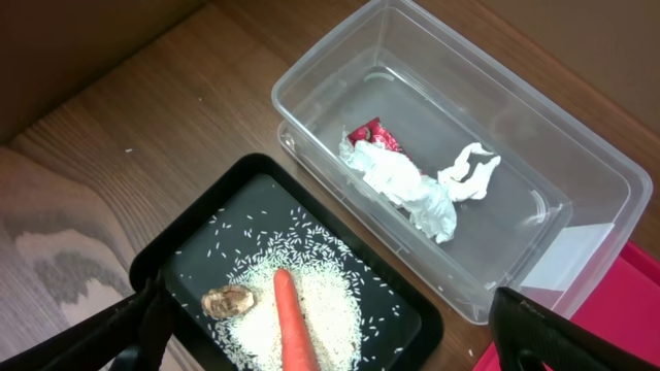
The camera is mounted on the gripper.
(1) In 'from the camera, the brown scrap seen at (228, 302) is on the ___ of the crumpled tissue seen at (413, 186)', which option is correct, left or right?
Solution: left
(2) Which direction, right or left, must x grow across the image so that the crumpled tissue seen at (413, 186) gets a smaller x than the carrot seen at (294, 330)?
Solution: left
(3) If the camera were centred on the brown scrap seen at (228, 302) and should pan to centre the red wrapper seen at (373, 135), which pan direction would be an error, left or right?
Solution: left
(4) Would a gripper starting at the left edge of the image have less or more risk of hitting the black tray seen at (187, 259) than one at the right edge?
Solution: more
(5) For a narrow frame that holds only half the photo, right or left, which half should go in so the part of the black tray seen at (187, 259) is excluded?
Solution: right
